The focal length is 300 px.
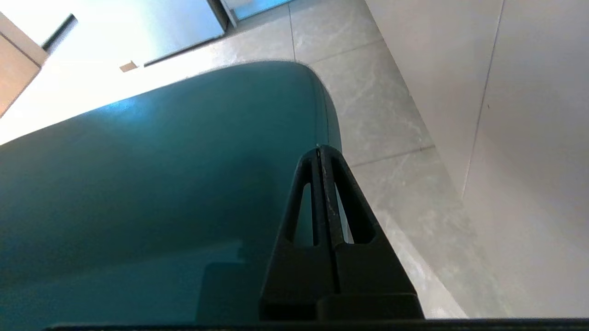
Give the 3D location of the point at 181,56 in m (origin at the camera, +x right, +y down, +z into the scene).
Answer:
(-0.664, -0.634, 1.702)

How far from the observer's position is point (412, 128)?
2.896 ft

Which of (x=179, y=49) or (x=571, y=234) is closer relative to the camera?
(x=571, y=234)

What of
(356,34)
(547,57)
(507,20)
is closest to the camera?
(547,57)

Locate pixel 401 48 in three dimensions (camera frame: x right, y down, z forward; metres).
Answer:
(0.296, -0.332, 0.827)

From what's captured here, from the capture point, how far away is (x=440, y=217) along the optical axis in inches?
27.82

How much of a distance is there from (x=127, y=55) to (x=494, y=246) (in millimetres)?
2005

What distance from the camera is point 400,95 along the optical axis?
38.57 inches

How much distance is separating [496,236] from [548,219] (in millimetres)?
180

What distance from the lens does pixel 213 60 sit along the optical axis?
1.550 m

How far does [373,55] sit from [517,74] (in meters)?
0.914

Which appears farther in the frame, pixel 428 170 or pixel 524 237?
pixel 428 170

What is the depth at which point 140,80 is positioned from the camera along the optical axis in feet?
5.594

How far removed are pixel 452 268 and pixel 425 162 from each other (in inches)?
11.29

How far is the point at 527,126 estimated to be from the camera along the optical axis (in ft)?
1.010

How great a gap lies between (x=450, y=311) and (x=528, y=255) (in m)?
0.280

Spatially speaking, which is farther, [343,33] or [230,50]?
[230,50]

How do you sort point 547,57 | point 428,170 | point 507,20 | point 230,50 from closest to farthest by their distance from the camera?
point 547,57, point 507,20, point 428,170, point 230,50

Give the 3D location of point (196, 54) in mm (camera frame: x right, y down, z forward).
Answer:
(-559, -631, 1653)

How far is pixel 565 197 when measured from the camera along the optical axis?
275mm

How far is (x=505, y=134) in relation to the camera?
362 millimetres

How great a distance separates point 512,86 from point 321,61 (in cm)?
98.9

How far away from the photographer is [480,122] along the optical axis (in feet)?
1.404
